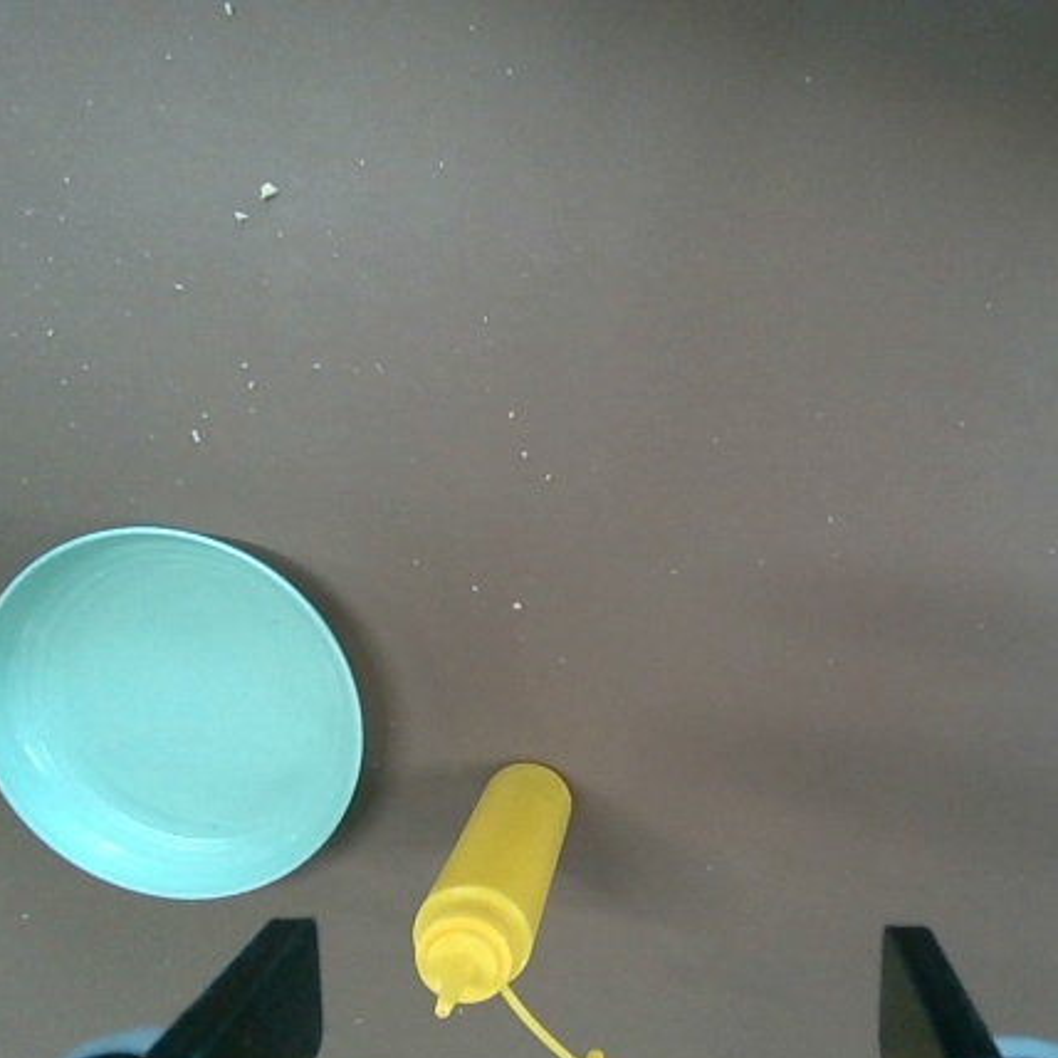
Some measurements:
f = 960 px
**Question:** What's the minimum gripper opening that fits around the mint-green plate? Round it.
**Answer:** In reality, the mint-green plate is 8 in wide.

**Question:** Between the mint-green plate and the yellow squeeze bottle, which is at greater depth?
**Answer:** In this photo, of the mint-green plate and the yellow squeeze bottle, the more distant one is the mint-green plate.

